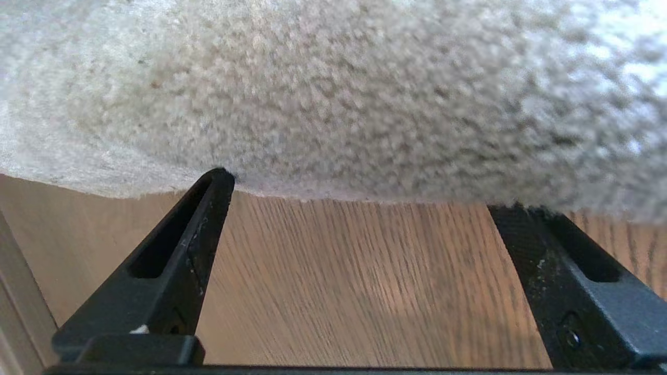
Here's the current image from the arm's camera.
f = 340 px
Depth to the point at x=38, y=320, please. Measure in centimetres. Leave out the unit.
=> 51.3
